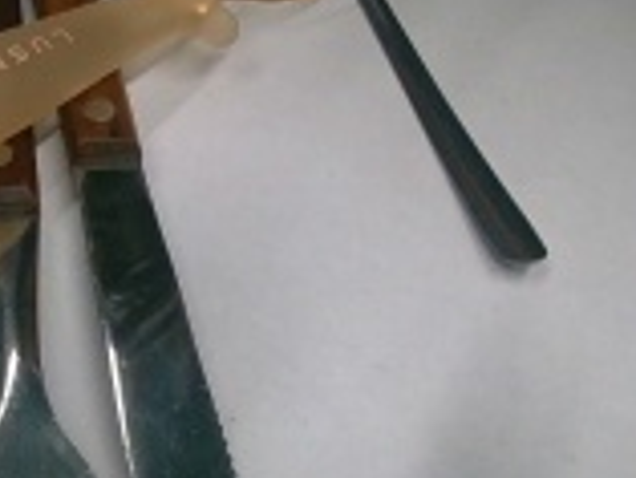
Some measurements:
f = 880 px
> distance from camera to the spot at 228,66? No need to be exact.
20 centimeters.
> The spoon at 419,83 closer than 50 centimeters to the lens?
Yes.
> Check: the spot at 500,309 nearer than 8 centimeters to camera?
No.
